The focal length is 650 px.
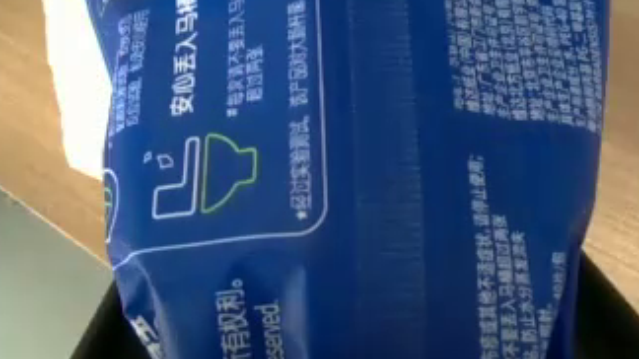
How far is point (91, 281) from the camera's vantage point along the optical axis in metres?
1.345

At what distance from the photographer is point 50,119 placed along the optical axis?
2.039ft

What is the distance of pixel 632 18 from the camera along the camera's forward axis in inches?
19.15

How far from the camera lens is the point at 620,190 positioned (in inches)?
17.66

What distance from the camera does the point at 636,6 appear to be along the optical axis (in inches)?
19.24

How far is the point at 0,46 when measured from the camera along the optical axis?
2.228ft
